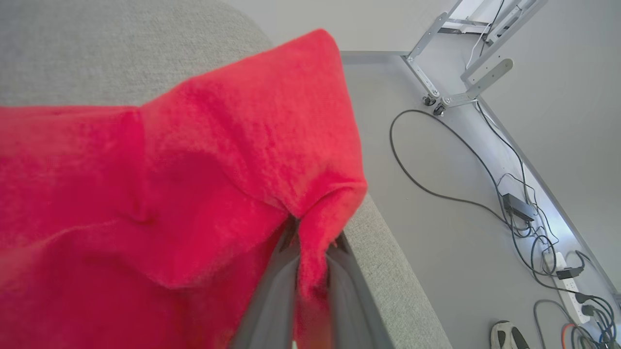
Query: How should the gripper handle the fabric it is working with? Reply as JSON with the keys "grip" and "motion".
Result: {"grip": "pinch a fold firmly but without snagging the cloth", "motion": "lift and move slowly so it does not slip or bunch up"}
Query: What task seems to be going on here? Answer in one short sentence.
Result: A gripper seems to be picking up or folding a piece of cloth.
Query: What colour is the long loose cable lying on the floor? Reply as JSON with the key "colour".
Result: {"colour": "black"}
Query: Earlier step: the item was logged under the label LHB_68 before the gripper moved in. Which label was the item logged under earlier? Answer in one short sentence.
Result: The item was logged under the label LHB_68.
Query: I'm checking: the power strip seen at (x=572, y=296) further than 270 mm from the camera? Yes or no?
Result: yes
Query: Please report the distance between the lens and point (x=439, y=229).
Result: It's about 610 mm away.
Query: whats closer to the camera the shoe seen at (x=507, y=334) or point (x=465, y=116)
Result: The shoe seen at (x=507, y=334), I think.
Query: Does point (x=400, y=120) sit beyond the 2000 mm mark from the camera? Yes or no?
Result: no
